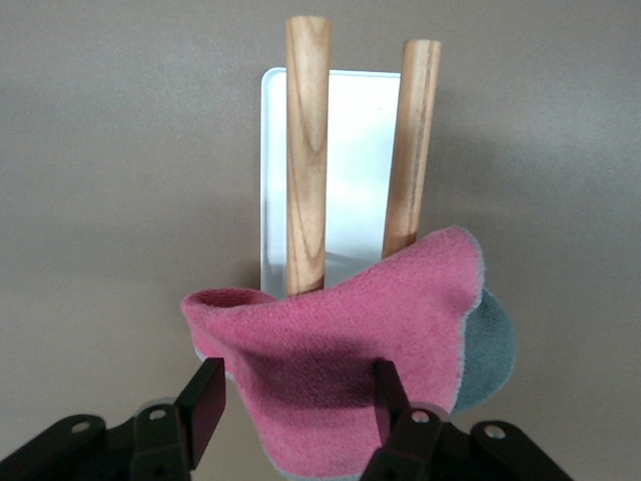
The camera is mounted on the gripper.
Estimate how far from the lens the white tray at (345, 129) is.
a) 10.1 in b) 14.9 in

a

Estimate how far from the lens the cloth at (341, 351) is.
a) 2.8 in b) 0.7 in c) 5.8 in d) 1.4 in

c

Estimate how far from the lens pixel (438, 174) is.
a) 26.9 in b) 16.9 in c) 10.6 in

c

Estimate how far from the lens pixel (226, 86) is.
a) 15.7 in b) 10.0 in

b

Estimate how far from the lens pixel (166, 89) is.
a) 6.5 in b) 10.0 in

b

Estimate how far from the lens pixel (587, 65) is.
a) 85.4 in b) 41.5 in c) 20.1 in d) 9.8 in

d

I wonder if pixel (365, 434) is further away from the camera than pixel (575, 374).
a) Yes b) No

b

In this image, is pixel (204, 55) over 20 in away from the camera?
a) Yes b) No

b

